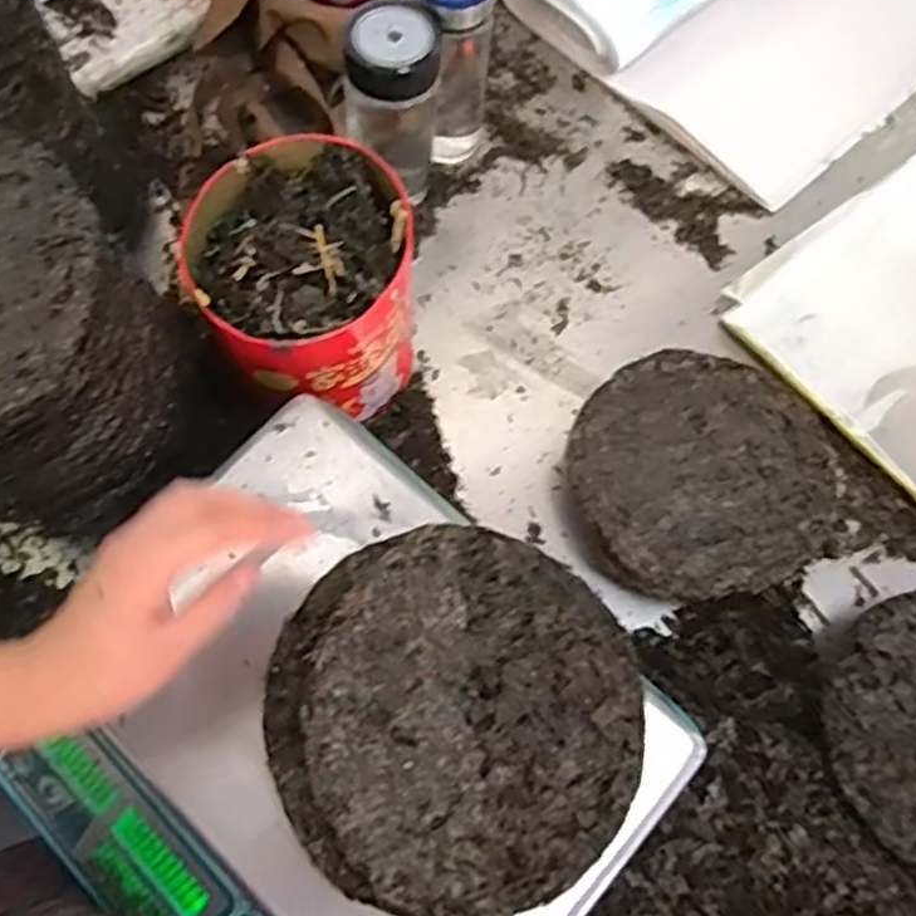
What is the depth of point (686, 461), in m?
0.646
